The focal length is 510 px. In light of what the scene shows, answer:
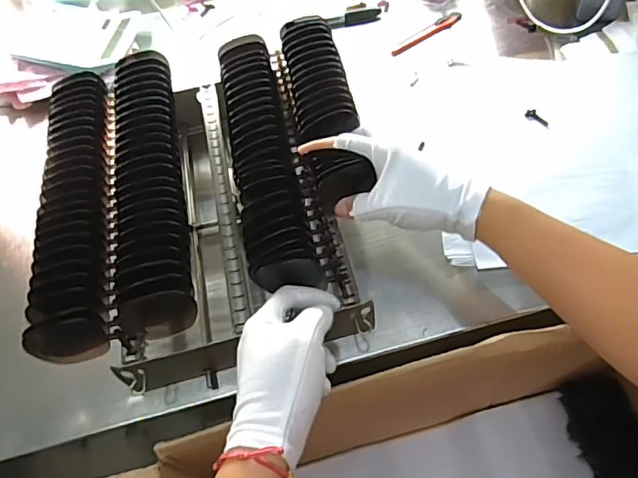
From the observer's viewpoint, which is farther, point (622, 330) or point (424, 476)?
point (424, 476)

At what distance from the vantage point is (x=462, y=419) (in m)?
0.525

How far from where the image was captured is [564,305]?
1.135ft

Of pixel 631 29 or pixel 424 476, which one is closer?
pixel 424 476

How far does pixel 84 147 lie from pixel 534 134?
461 mm

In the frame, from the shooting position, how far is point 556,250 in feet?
1.115

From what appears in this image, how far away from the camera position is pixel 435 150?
550mm

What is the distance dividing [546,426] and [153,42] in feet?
2.266

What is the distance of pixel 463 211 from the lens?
0.369 m

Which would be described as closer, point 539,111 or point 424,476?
point 424,476

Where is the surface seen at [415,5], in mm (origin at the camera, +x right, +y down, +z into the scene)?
(142, -342, 722)

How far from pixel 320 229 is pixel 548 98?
346 millimetres

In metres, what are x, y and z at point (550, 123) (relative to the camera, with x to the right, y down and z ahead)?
(0.260, -0.130, 0.553)

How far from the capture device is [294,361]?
325 mm

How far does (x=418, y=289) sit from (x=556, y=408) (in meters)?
0.180

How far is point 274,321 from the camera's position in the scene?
1.178 ft

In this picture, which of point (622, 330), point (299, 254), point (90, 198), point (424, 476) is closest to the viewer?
point (622, 330)

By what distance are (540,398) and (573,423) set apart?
0.125 feet

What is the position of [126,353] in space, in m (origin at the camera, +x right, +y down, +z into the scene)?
(-0.147, 0.087, 0.405)

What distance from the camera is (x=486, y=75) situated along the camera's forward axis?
24.20 inches

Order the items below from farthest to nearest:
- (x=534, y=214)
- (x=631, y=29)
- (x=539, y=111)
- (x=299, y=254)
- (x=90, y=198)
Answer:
(x=631, y=29)
(x=539, y=111)
(x=90, y=198)
(x=299, y=254)
(x=534, y=214)

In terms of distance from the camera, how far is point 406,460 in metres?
0.503

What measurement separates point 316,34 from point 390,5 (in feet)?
0.866
